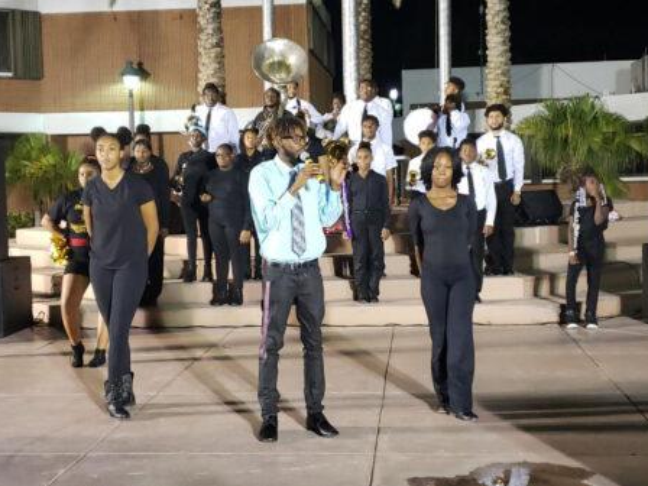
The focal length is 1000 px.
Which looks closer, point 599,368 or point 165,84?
point 599,368

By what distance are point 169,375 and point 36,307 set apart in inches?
152

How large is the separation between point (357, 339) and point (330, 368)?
1544 mm

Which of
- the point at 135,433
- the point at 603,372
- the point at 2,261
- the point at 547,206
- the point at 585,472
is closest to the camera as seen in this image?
the point at 585,472

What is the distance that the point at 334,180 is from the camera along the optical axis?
19.8ft

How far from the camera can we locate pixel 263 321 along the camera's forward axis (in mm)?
6365

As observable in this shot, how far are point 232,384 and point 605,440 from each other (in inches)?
124

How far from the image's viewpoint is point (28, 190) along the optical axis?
25230mm

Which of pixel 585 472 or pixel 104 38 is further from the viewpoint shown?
pixel 104 38

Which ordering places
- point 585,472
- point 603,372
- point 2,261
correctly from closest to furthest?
point 585,472 → point 603,372 → point 2,261

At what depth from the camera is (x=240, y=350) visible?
9.82m

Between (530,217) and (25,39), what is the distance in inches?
640

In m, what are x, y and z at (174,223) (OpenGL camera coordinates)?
(-2.18, 0.28, -14.56)

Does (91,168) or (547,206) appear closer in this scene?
(91,168)

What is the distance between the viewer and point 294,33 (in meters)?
25.9

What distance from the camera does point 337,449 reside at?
20.3ft

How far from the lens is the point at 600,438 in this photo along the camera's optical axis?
637 centimetres

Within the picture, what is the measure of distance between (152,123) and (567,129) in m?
12.7

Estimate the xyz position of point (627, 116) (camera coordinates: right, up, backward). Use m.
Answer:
(7.96, 3.33, -26.69)

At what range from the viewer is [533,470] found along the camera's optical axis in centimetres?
569

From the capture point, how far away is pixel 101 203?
7053 mm

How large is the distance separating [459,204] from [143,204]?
2238 millimetres

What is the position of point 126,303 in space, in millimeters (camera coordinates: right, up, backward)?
(-1372, -417, -6936)
